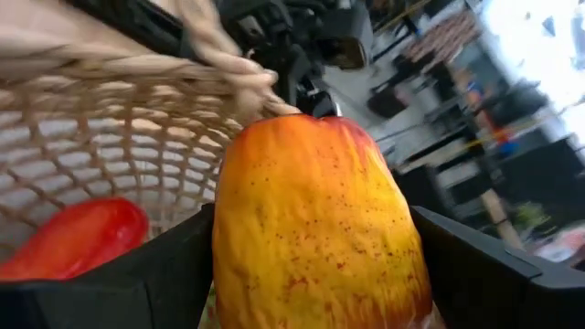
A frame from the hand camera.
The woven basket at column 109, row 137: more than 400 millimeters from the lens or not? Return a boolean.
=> false
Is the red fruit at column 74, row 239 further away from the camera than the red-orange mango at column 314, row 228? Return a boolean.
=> true
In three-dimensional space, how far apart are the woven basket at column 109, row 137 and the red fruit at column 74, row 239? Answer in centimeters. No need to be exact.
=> 8 centimeters
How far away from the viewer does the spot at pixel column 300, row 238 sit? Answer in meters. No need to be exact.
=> 0.08 meters
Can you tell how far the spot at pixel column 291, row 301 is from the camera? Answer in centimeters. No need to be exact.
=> 7 centimeters
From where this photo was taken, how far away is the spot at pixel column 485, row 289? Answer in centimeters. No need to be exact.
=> 7 centimeters
